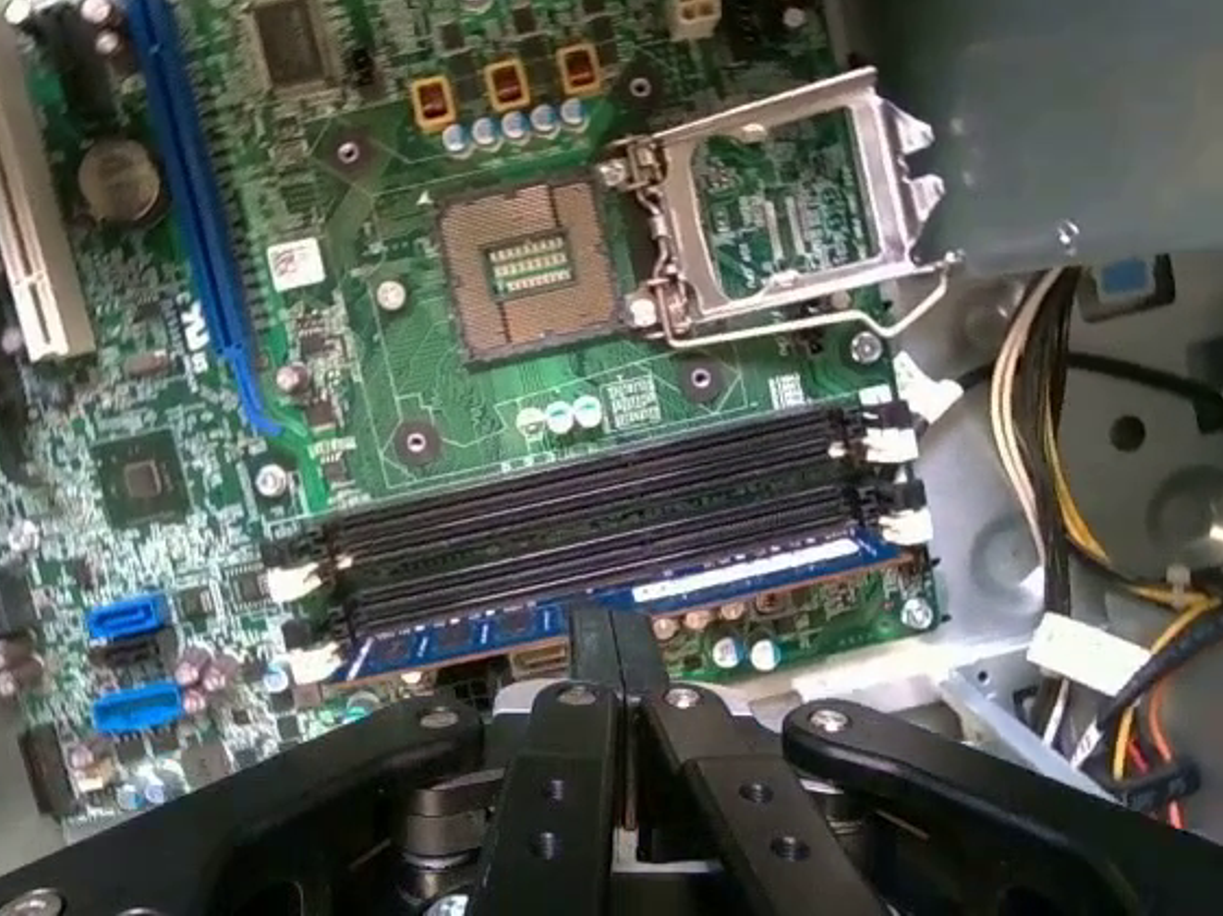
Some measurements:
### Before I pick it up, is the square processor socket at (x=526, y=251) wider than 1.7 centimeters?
Yes.

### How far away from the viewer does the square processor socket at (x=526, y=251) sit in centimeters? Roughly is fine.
22 centimeters.

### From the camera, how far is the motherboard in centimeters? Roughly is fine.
22 centimeters.

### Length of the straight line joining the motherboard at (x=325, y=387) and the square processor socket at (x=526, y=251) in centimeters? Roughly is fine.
6 centimeters.

